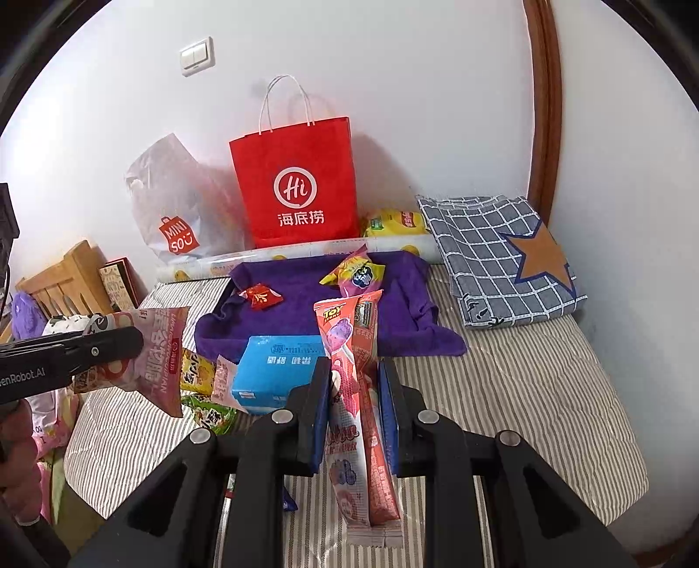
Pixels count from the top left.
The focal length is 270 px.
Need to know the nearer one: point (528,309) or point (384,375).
Point (384,375)
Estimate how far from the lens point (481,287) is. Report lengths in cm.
38 cm
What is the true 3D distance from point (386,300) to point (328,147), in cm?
28 cm
